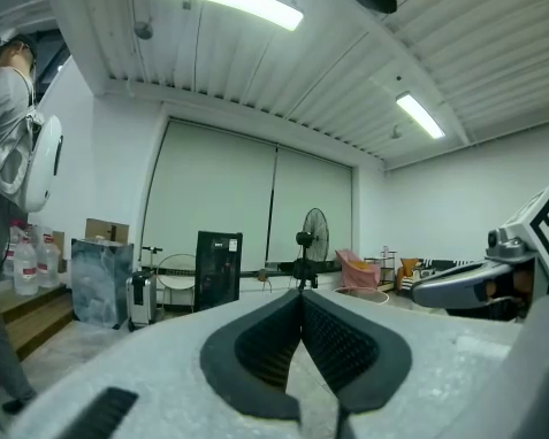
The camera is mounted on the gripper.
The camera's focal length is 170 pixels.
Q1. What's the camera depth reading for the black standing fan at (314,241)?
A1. Somewhere near 225 centimeters.

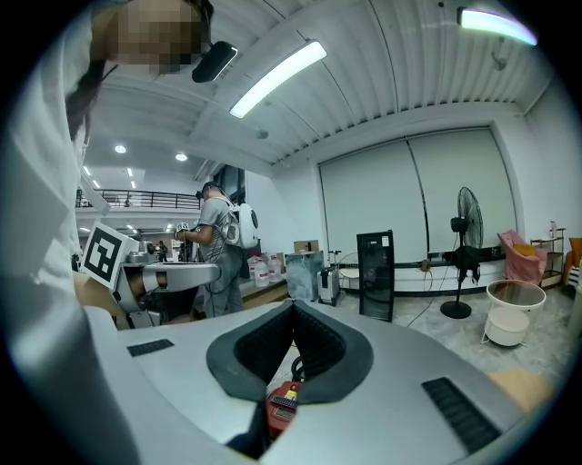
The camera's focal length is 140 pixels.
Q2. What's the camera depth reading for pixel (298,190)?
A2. Somewhere near 287 centimeters.

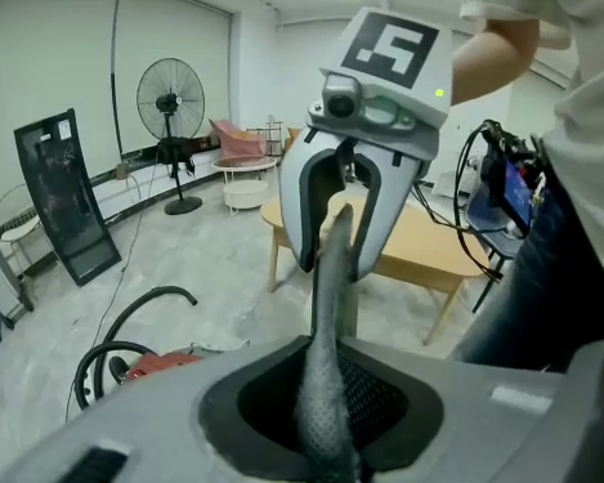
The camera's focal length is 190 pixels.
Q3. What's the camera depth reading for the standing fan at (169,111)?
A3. Somewhere near 143 centimeters.

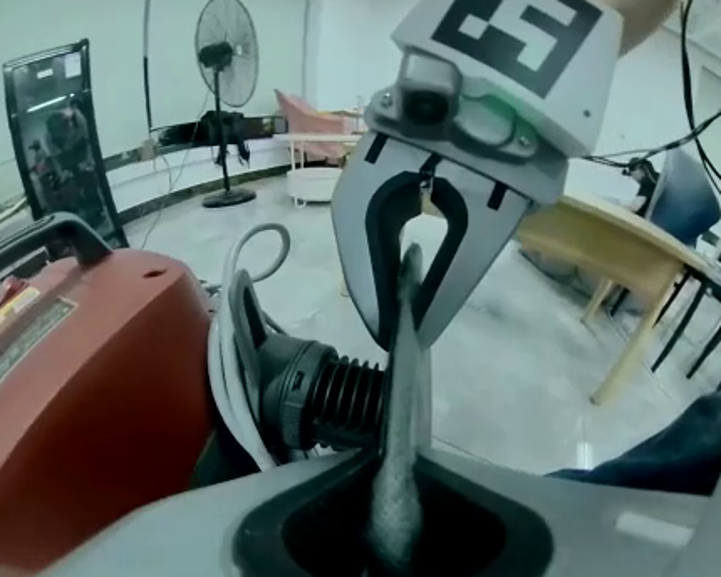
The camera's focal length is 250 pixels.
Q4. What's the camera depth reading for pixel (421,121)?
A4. Somewhere near 11 centimeters.

